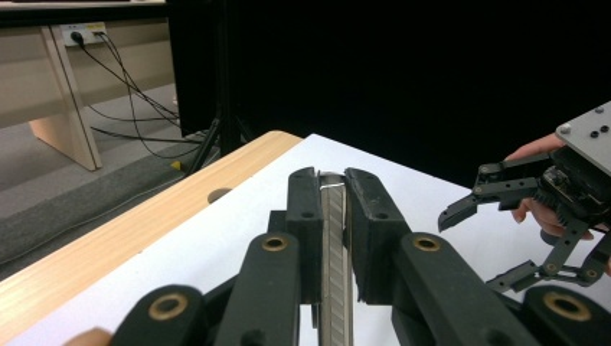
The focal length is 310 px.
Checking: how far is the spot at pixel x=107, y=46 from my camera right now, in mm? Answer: 1350 millimeters
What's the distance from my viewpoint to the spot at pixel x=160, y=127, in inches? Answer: 77.4 inches
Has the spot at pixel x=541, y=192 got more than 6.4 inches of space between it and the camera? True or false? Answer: true
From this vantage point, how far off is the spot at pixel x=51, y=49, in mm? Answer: 1211 millimeters
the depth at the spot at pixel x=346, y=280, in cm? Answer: 9.1 centimeters
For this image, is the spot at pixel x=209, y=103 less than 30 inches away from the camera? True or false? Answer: false
